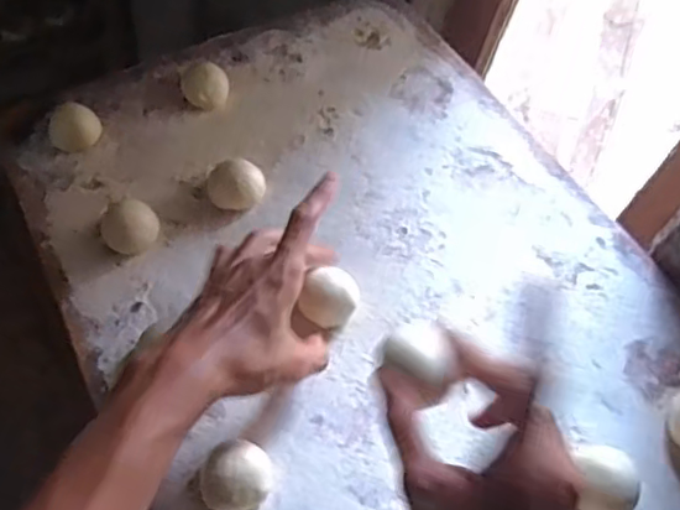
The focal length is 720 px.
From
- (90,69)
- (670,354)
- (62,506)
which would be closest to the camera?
(62,506)

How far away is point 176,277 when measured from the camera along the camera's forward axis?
53.8 centimetres

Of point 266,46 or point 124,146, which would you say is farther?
point 266,46

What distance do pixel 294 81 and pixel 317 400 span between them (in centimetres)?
30.2

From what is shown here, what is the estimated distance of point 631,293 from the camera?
580mm

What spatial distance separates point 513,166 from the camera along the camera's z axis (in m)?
0.631

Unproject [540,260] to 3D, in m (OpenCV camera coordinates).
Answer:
(0.152, 0.002, 0.588)

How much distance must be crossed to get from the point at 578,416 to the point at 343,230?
207 millimetres

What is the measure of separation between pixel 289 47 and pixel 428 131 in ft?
0.523

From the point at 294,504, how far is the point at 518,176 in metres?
0.325

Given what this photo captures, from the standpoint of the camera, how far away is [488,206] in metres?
0.610

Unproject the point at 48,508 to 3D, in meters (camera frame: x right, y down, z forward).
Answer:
(-0.140, 0.120, 0.340)

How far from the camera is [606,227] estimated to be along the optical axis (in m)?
0.615

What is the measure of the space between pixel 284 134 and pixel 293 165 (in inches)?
1.31

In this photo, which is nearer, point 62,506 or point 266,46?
point 62,506

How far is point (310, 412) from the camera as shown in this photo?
499 mm

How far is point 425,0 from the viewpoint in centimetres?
77.1

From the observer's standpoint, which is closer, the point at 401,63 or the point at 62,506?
the point at 62,506

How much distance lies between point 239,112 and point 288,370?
271 millimetres

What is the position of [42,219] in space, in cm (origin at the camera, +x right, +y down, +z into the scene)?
(-23.7, -2.7, 54.7)

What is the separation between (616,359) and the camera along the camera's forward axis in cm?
55.0

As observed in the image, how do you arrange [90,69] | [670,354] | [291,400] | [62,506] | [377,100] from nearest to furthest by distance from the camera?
1. [62,506]
2. [291,400]
3. [670,354]
4. [377,100]
5. [90,69]

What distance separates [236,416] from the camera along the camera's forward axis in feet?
1.593
